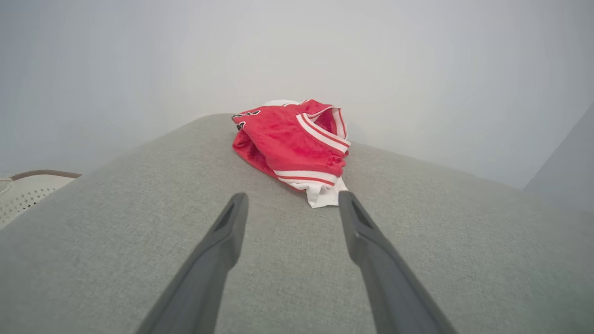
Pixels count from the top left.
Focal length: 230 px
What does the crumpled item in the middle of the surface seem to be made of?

It seems to be made of soft fabric.

Estimate the distance between the camera and the surface at (500, 300).

The z-distance from the camera to the surface at (500, 300) is 21.9 centimeters.

Quick one: depth of the surface at (131, 272)?

The scene depth at the surface at (131, 272) is 20.3 centimeters.

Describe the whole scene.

A crumpled red garment with white striped trim lies on a grey surface in front of a pale wall. Two dark gripper fingers reach in from the bottom of the view. Part of a light-coloured, perforated object shows at the left edge.

Depth reading at the garment @ (292, 143)?

The garment @ (292, 143) sits 31.9 centimeters from the camera.

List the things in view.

Red and white garment, grey surface, pale wall, gripper fingers, light perforated object

